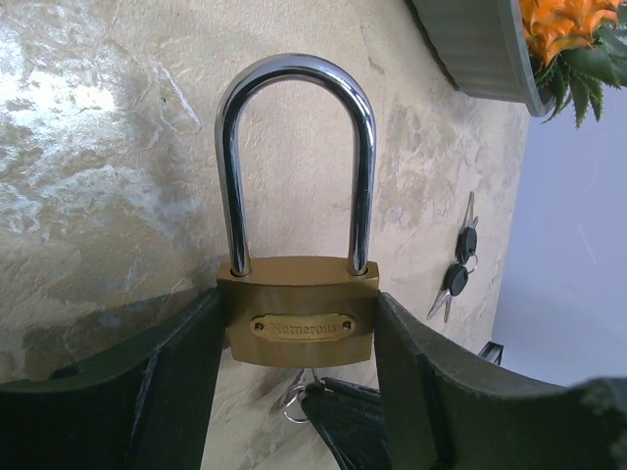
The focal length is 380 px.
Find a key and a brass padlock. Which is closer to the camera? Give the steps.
Key: pixel (456, 278), depth ≈ 35.8 cm
Brass padlock: pixel (297, 310), depth ≈ 13.4 cm
Depths: 13.4 < 35.8
Answer: brass padlock
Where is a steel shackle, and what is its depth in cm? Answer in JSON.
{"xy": [281, 68], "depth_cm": 9.5}
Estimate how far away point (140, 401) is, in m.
0.073
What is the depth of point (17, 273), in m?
0.098
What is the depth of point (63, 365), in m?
0.111
